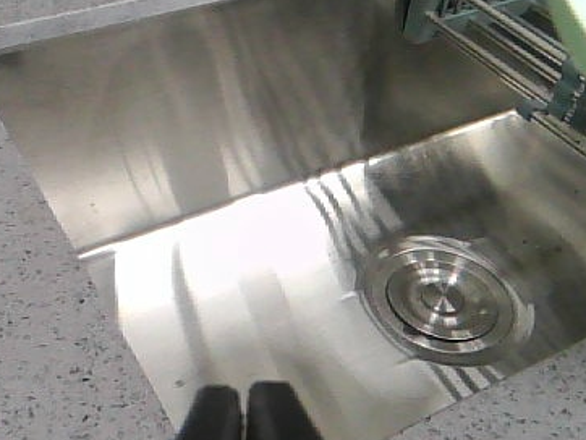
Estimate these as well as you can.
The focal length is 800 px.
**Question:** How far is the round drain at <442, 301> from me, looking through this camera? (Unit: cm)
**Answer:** Depth: 63.9 cm.

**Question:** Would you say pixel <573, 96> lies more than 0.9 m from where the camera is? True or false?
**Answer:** false

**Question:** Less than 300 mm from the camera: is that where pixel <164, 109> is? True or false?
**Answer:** false

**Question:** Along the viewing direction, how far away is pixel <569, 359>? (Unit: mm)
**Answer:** 335 mm from the camera.

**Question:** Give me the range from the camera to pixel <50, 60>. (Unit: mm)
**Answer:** 512 mm from the camera.

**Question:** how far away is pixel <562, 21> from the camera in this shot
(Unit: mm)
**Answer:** Maybe 316 mm.

